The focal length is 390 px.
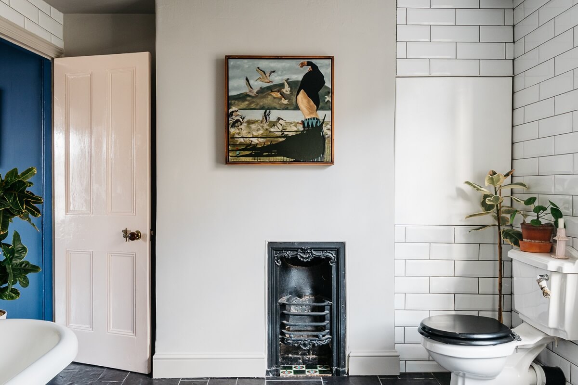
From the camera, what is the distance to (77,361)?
8.29 feet

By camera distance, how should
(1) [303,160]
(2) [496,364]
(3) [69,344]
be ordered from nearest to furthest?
(3) [69,344]
(2) [496,364]
(1) [303,160]

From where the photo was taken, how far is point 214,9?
2361 mm

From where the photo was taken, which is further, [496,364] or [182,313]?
[182,313]

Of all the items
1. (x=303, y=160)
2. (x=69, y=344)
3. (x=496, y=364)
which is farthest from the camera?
(x=303, y=160)

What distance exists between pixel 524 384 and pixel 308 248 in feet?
4.33

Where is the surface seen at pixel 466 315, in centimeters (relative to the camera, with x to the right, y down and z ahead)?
(93, 65, 207)

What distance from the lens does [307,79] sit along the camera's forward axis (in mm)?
2326

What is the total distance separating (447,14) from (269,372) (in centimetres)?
244

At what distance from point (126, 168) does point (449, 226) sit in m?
2.03

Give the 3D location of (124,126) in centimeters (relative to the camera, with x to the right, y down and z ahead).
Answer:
(-102, -41, 244)

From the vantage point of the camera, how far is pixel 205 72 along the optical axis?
2.37 meters

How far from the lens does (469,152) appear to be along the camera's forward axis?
2426 millimetres

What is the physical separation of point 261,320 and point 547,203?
1742 millimetres

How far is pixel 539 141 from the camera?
7.17ft

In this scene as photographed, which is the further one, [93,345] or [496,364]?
[93,345]

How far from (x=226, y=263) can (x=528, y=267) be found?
1.65m

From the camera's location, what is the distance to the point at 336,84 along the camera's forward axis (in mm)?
2373

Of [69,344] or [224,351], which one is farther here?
[224,351]

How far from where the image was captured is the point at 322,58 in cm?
232

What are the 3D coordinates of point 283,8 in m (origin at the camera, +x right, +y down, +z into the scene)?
(-0.03, -1.10, 2.36)

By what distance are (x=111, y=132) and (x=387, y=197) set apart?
176 cm

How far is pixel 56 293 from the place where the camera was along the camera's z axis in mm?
2531
